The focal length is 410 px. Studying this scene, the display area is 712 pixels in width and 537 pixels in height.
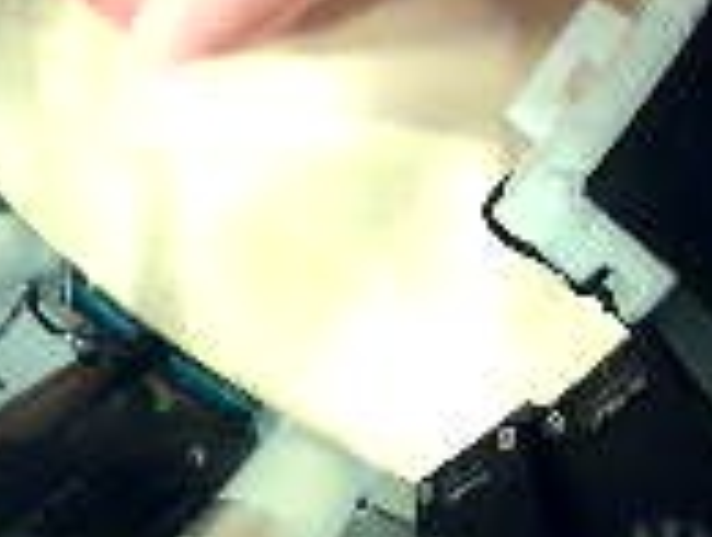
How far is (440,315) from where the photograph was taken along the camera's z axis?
0.797 ft

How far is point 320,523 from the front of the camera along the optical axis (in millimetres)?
284

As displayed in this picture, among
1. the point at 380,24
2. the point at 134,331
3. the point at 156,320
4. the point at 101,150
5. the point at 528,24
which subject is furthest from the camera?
the point at 134,331

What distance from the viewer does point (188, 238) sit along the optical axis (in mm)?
302

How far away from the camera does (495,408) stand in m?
0.256

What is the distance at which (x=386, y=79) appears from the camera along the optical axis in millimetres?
198

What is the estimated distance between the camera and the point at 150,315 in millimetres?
365

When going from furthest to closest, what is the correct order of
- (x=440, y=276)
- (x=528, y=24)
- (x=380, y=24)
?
1. (x=440, y=276)
2. (x=380, y=24)
3. (x=528, y=24)

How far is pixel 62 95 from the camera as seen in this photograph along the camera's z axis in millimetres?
309

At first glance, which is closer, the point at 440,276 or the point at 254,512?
the point at 440,276

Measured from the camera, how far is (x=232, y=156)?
0.841 ft

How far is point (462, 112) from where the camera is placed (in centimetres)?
19.0

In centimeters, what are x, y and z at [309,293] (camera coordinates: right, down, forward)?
(-3.1, 1.7, 27.5)

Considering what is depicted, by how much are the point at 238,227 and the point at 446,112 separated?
160 mm

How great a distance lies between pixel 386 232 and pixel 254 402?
0.267m

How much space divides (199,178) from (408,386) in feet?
0.657

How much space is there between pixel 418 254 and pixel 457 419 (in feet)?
0.395

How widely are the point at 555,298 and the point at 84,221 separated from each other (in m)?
0.401

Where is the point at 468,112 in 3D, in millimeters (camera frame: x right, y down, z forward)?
(56, -76, 189)

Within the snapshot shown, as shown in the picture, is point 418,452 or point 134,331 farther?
point 134,331

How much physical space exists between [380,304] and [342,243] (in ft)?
0.144

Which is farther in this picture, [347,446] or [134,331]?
[134,331]

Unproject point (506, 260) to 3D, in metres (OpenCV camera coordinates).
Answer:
(0.080, -0.003, 0.213)
